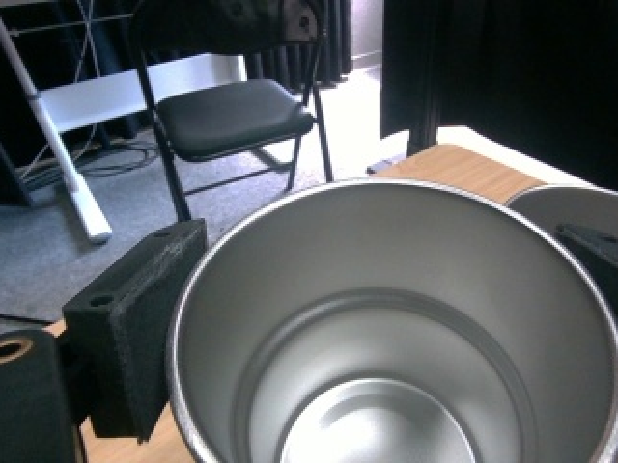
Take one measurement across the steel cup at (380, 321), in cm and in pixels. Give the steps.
True span ≈ 7.5 cm
Endpoints: (172, 321), (613, 321)
Apparent span = 613 − 172 = 441 px
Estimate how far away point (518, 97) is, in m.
1.343
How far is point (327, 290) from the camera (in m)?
0.100
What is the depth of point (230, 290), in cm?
8.5
